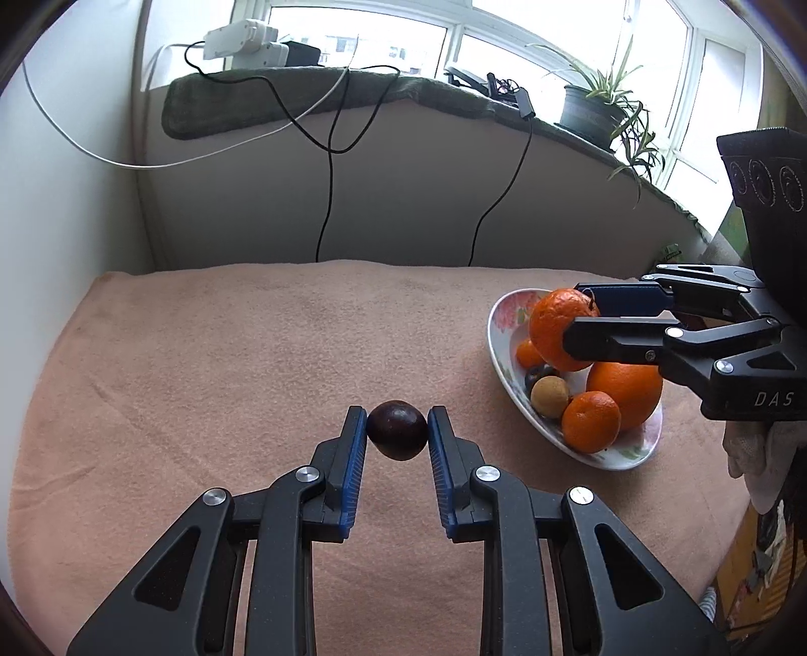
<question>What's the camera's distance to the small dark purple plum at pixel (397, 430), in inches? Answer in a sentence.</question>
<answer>The distance from the camera to the small dark purple plum at pixel (397, 430) is 4.3 inches.</answer>
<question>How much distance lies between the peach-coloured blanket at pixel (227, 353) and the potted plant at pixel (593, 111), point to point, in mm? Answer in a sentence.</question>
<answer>Measured in 3D, the distance from the peach-coloured blanket at pixel (227, 353) to the potted plant at pixel (593, 111) is 695 millimetres.</answer>
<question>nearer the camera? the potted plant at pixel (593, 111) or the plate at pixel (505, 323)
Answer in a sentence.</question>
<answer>Of the plate at pixel (505, 323) and the potted plant at pixel (593, 111), the one nearer the lens is the plate.</answer>
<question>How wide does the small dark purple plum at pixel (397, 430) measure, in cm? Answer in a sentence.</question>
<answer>From the image, the width of the small dark purple plum at pixel (397, 430) is estimated at 2.1 centimetres.</answer>
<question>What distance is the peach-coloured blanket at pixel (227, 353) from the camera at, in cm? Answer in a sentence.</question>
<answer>The depth of the peach-coloured blanket at pixel (227, 353) is 19.2 centimetres.</answer>
